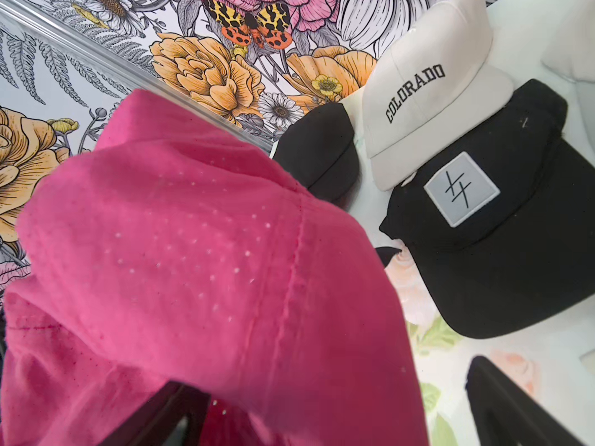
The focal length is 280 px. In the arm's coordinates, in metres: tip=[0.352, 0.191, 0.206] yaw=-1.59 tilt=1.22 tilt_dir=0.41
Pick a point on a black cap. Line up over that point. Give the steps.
Black cap: at (522, 234)
Where the gripper would land: (538, 385)
Error right in the picture ≈ 0.027 m, ignoring height (the point only appears left of the landing spot because of the viewpoint)
Error up in the picture ≈ 0.098 m
Picture right, in the arm's axes = (cos(yaw), sin(yaw)) = (cos(-1.59), sin(-1.59)) = (-0.019, -1.000)
Picture up, in the arm's axes = (-sin(yaw), cos(yaw)) = (1.000, -0.019)
Move = error right × picture right + error up × picture up = 0.027 × (-0.019, -1.000) + 0.098 × (1.000, -0.019) = (0.097, -0.029) m
New position = tip + move = (0.352, 0.191) + (0.097, -0.029) = (0.449, 0.162) m
Length of the move = √(0.097² + (-0.029)²) = 0.101 m
Already lined up (within 0.02 m)? 0.101 ≥ 0.02, so no
